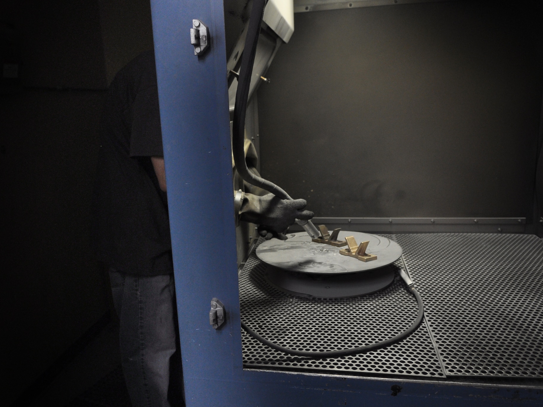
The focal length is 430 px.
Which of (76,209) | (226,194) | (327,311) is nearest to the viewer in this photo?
(226,194)

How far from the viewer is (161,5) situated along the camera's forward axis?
0.71 meters

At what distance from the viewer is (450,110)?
1642 millimetres

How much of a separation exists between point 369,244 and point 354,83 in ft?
2.19

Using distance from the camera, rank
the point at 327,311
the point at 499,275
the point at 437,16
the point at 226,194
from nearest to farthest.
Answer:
the point at 226,194, the point at 327,311, the point at 499,275, the point at 437,16

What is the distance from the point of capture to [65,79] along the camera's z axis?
2080 millimetres

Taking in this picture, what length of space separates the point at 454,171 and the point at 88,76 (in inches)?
70.7

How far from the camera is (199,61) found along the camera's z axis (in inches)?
27.9

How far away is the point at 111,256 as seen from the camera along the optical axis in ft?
4.42

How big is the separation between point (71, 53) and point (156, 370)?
1579 mm

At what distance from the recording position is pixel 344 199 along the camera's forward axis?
70.3 inches

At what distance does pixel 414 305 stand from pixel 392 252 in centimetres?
20

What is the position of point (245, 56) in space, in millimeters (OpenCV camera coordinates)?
(-46, -262, 771)

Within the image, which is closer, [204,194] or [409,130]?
[204,194]

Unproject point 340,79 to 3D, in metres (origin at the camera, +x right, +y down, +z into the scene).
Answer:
(0.27, -0.48, 1.69)

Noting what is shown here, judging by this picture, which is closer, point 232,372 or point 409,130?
point 232,372

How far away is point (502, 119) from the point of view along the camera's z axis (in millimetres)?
1618

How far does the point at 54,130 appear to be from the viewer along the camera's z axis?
2.04 meters

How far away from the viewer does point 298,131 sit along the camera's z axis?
69.2 inches

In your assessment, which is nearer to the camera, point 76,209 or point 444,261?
point 444,261

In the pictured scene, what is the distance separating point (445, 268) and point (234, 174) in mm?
704

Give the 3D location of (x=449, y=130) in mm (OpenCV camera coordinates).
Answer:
(678, -280, 1658)

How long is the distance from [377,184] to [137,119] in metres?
1.02
